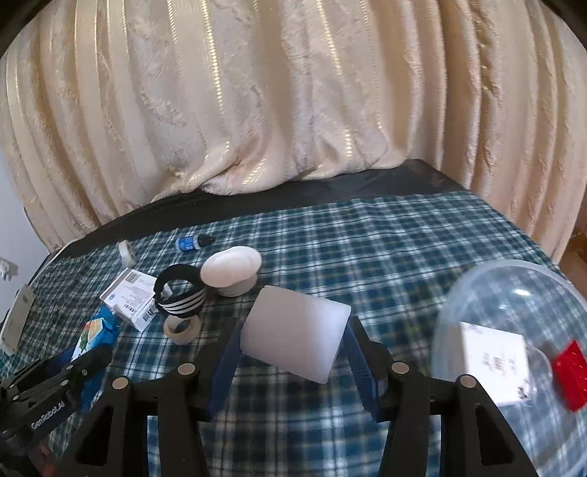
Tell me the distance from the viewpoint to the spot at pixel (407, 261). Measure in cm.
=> 23.5 cm
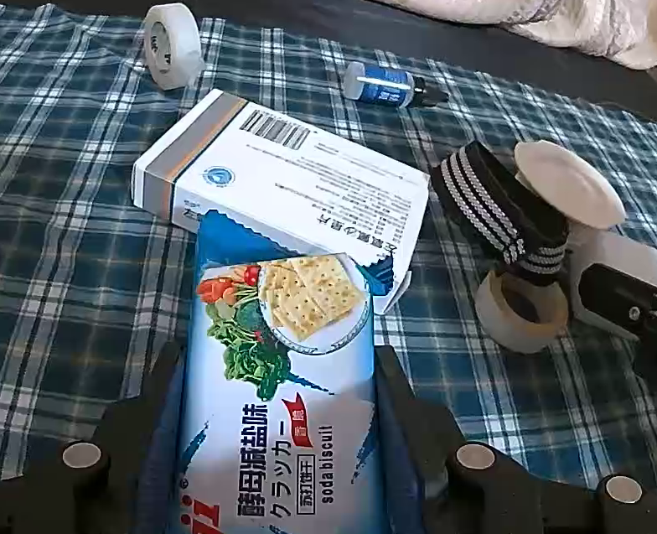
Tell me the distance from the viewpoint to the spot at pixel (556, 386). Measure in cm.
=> 17.7 cm
